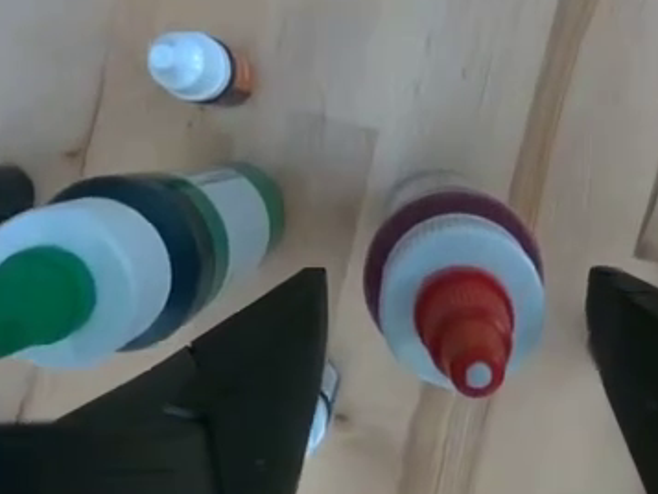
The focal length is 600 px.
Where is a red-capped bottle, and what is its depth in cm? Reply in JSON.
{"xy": [450, 292], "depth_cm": 8.7}
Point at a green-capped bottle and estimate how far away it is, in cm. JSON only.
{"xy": [85, 275], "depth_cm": 9.2}
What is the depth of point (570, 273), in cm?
19.1
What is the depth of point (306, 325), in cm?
8.4
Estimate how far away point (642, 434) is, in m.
0.090
